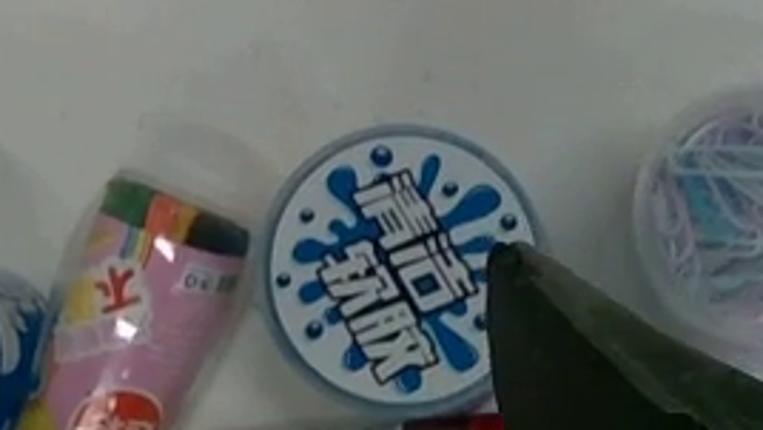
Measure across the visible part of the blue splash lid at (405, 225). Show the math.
Actual span: about 6.1 cm
Edge pixels: (347, 398), (437, 131)
Span in the image = sqrt((437 - 347)^2 + (398 - 131)^2) = 282 px
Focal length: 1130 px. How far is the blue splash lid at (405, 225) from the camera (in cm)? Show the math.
Depth = focal length * actual span / span in the image = 1130 * 6.1 / 282 = 24.4 cm
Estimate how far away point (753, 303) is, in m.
0.241
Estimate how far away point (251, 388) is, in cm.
31.5
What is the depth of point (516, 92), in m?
0.312
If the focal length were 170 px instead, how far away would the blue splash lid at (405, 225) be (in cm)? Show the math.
Depth = focal length * actual span / span in the image = 170 * 6.1 / 282 = 3.7 cm
